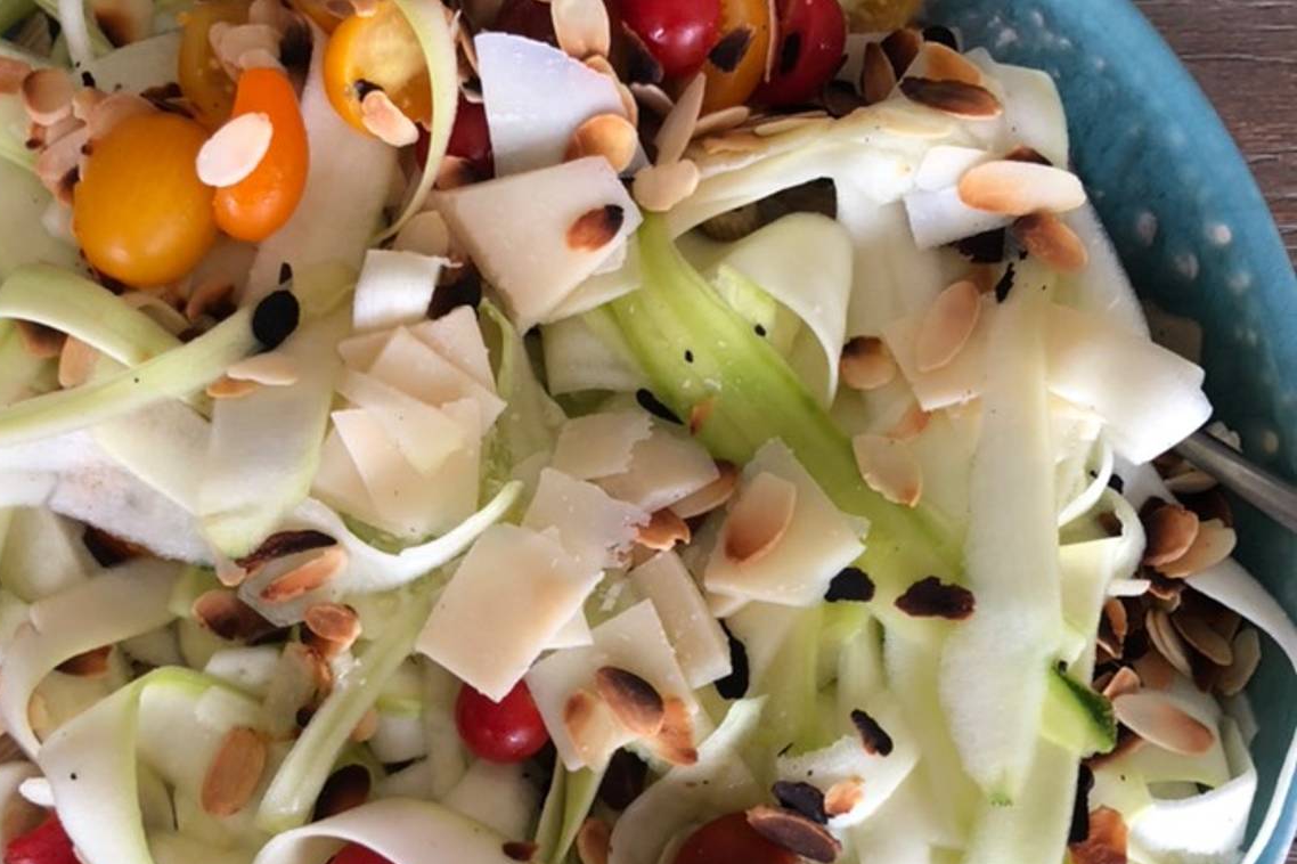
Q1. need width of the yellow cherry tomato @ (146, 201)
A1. That'd be about 2.5 centimeters.

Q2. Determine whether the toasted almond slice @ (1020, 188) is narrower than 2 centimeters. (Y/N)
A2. Y

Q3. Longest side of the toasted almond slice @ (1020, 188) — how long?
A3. It's about 1.9 centimeters long.

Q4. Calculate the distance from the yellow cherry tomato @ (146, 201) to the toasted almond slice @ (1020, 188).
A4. It comes to 12.9 centimeters.

